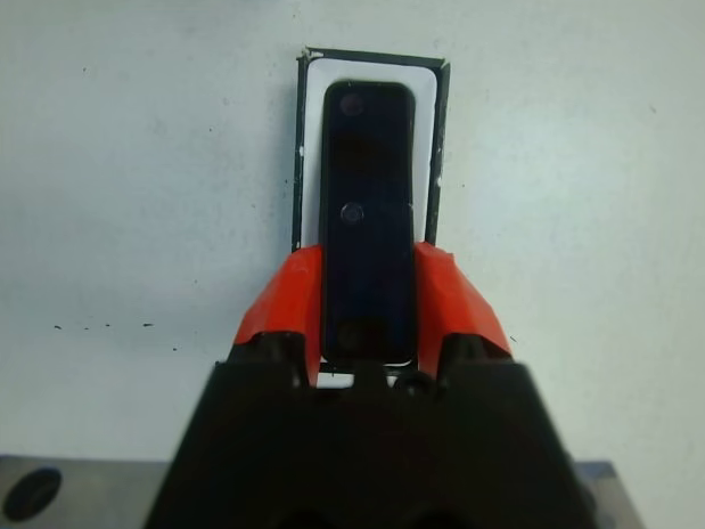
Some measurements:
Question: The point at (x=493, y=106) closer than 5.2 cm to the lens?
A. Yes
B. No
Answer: B

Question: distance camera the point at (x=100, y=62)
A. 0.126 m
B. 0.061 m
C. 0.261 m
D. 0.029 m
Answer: A

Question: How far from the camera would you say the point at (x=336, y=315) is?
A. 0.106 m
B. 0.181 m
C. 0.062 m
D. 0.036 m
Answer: A

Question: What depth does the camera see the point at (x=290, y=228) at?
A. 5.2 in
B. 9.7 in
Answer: A

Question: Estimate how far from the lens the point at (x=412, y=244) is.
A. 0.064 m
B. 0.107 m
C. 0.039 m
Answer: B

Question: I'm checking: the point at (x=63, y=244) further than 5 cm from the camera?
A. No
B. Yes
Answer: B

